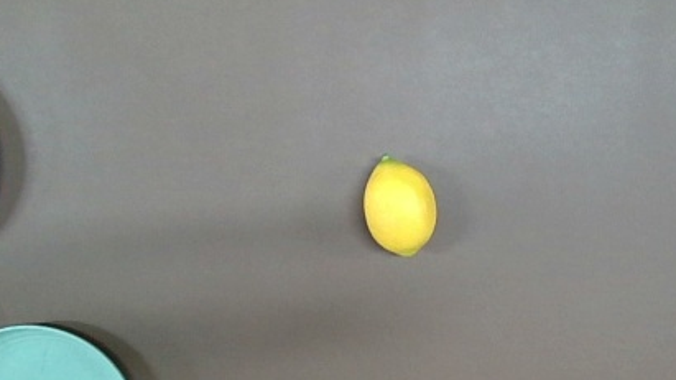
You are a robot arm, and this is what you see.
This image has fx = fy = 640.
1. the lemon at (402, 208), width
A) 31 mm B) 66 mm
B) 66 mm
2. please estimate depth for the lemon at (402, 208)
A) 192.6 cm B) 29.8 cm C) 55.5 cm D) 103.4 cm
C) 55.5 cm
